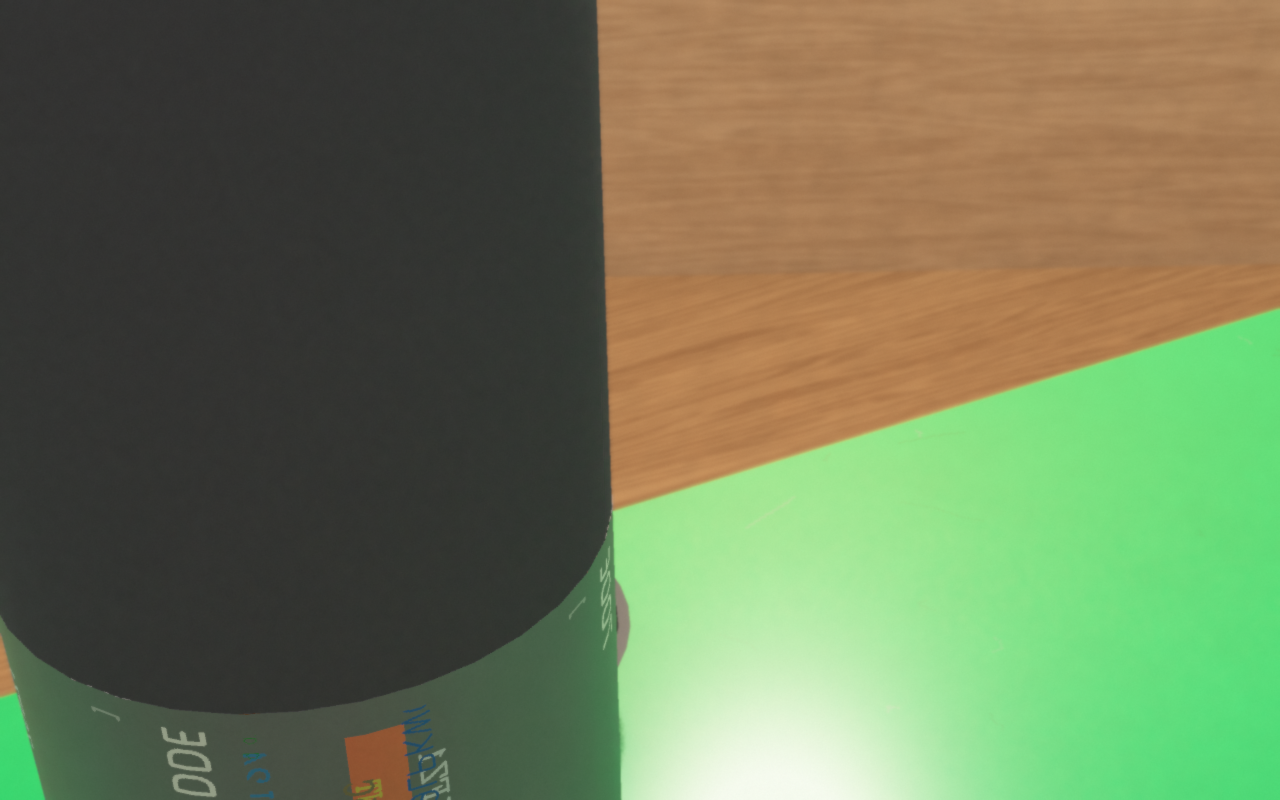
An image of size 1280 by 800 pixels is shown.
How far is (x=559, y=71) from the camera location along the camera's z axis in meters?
0.203

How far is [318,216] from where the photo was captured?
18.7 centimetres

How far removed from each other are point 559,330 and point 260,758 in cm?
6.5

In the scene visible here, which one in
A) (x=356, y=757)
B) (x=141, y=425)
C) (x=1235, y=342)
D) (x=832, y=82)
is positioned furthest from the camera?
(x=832, y=82)

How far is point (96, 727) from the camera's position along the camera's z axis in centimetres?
22.9

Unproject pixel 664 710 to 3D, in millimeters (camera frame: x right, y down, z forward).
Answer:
(6, 77, 447)

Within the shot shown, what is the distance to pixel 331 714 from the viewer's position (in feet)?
0.726

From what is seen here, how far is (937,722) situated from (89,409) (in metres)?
0.289

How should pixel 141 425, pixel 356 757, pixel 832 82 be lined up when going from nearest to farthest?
pixel 141 425 → pixel 356 757 → pixel 832 82

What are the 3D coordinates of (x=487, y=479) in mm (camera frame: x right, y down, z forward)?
(-18, 10, 216)

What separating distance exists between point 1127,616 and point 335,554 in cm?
31.5

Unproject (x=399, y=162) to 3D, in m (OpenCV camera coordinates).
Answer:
(-0.025, -0.025, 0.188)

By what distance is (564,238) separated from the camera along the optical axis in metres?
0.213

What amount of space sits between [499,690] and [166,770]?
0.043 meters

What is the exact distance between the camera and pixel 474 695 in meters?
0.230

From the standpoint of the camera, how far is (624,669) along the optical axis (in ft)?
1.510

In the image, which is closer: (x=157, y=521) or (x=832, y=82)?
(x=157, y=521)

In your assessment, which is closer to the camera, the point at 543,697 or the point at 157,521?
the point at 157,521

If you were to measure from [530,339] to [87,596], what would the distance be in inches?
2.43

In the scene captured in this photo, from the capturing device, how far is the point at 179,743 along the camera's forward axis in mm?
224

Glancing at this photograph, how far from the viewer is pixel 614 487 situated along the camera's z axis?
6.860 feet

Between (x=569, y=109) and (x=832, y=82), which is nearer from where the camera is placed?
(x=569, y=109)
